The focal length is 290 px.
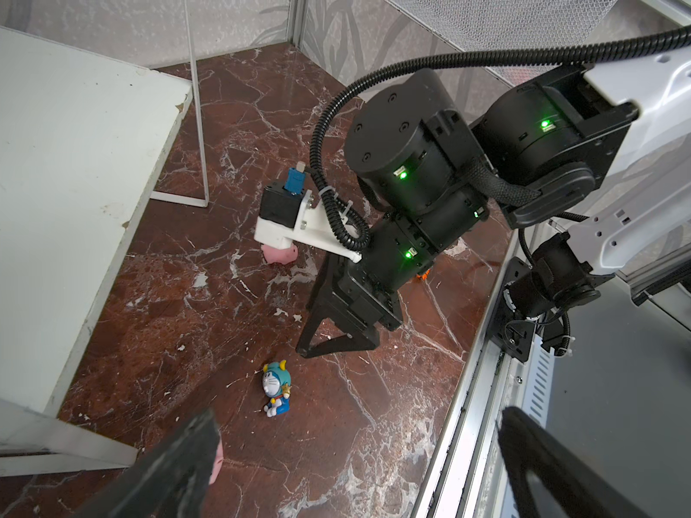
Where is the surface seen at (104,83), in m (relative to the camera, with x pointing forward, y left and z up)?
(0.261, 0.208, 0.142)

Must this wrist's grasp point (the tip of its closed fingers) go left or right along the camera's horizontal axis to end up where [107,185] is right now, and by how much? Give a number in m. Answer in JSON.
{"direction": "left", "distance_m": 0.170}

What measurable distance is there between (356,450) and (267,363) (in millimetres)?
133

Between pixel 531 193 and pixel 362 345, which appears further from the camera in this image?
pixel 362 345

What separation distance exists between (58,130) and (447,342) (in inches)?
18.04

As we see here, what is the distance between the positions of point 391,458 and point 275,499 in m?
0.125

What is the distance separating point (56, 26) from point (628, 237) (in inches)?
32.11

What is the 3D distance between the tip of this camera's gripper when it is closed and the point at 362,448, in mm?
267

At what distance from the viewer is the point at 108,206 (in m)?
0.204

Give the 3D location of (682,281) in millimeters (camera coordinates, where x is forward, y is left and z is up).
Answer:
(565, -695, -43)

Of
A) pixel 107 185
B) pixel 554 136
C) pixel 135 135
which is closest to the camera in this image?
pixel 554 136

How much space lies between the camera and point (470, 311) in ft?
1.522

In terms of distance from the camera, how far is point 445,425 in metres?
0.358

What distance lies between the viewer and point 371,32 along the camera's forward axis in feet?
2.291

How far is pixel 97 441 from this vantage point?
18.9 centimetres

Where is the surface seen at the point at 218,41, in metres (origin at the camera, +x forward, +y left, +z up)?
(0.643, 0.273, 0.442)

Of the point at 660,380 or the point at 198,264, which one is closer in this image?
the point at 198,264

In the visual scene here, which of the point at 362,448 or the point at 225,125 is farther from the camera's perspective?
the point at 225,125

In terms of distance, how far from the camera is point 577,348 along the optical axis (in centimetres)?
48.8

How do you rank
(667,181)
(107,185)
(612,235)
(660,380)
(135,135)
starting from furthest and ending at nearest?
(660,380)
(612,235)
(667,181)
(135,135)
(107,185)

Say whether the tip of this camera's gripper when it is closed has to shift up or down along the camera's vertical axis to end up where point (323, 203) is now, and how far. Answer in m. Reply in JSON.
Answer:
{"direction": "up", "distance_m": 0.090}

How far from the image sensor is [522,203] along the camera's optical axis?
0.184 metres

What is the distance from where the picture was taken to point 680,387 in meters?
0.512

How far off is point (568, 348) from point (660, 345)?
26.6 centimetres

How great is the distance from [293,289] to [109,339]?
0.194 metres

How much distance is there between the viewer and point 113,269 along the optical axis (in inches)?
7.42

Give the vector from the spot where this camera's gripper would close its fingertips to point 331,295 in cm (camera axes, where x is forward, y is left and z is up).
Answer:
(13.5, 1.4, 2.3)
